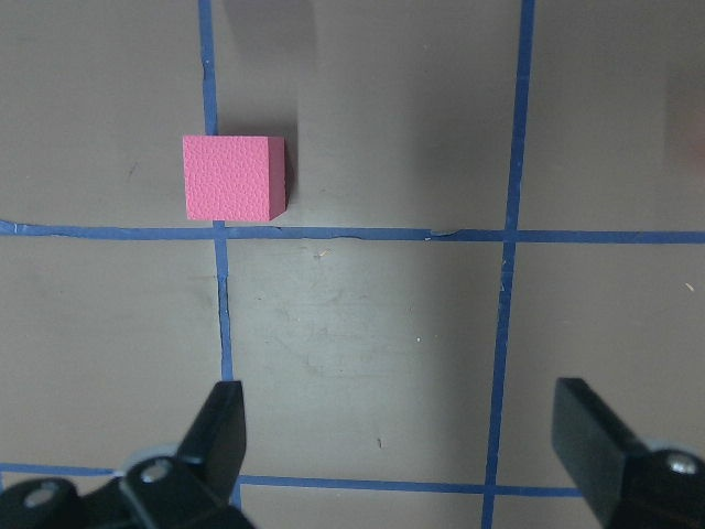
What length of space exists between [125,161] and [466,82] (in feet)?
0.917

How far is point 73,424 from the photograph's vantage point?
485mm

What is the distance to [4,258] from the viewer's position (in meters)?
0.448

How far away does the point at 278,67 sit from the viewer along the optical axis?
39.5 centimetres

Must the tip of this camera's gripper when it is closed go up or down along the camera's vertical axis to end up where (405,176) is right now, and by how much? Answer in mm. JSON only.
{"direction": "up", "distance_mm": 107}

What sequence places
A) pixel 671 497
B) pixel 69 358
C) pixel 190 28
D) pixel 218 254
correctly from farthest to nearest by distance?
pixel 69 358 → pixel 218 254 → pixel 190 28 → pixel 671 497

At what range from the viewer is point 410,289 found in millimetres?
434

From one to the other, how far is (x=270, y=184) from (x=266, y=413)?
0.729 ft

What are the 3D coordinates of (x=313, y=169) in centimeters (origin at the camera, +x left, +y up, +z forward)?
(3.9, 7.5, 41.3)

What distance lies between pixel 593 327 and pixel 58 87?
478 millimetres

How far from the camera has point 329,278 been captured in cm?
43.5

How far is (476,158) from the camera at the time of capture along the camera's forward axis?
40.4 cm

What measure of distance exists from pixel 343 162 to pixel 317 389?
0.661 feet

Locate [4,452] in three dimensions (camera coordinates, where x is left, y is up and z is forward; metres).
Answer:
(0.347, -0.184, 0.498)

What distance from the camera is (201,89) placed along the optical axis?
0.403 meters

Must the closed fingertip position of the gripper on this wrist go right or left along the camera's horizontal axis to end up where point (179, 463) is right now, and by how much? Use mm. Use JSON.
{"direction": "left", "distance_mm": 48}

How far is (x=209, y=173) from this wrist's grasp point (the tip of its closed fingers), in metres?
0.252

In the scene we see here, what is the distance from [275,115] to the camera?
404mm

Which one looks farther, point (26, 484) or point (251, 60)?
point (251, 60)

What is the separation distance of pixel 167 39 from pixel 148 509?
39.2cm

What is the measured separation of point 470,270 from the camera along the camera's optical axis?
42.6 cm

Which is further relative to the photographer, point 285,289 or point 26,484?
point 285,289

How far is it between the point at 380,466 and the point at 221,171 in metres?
0.302

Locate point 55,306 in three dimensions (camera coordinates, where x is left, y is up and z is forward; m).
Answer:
(0.272, -0.039, 0.457)

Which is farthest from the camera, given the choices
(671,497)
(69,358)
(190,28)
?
(69,358)

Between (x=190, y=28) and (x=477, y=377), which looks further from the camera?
(x=477, y=377)

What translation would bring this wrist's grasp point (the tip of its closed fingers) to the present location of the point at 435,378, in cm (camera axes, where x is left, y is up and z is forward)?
(-5.4, -6.3, 29.3)
